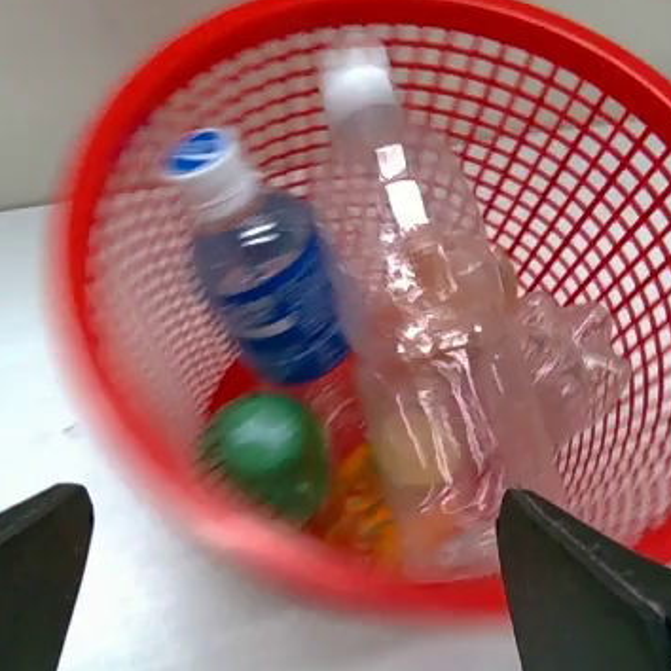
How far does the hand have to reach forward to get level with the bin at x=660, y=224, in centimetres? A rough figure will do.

24 cm

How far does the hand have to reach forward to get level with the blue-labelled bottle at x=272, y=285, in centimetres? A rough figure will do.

19 cm

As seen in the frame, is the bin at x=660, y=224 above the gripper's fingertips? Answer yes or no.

yes

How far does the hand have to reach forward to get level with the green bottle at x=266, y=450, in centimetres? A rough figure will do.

12 cm

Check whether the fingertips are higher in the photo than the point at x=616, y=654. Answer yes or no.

yes

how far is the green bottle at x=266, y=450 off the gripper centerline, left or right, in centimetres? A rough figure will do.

left 2 cm

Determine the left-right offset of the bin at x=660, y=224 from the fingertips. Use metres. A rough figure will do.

right 0.18 m

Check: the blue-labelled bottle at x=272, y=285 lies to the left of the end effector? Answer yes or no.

yes

